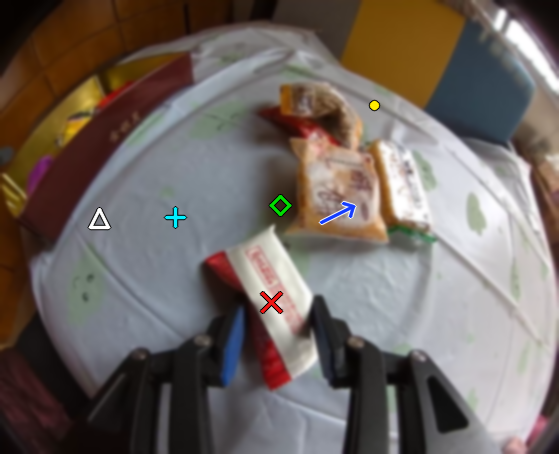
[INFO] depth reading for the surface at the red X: 10.3cm.
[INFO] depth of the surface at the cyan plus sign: 13.7cm.
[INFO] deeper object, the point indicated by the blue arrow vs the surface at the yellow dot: The surface at the yellow dot.
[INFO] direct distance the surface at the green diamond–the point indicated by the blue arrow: 5.0cm.
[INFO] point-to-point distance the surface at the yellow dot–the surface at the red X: 27.7cm.
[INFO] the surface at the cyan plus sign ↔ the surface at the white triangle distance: 7.5cm.
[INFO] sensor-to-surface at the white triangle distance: 13.0cm.
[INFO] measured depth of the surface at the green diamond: 14.9cm.
